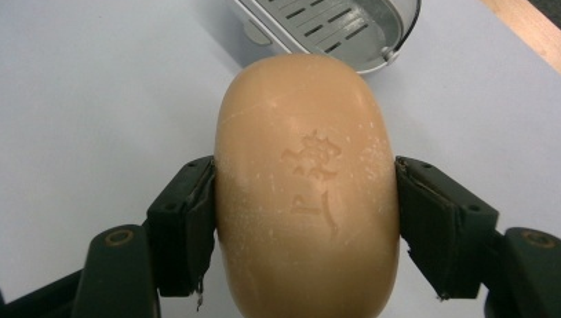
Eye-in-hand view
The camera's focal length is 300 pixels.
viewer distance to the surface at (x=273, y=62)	3.7 inches
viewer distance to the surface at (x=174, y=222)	2.7 inches
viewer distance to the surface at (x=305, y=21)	7.2 inches
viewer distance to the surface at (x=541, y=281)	2.1 inches
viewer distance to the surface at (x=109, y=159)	7.8 inches
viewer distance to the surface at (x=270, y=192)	3.0 inches
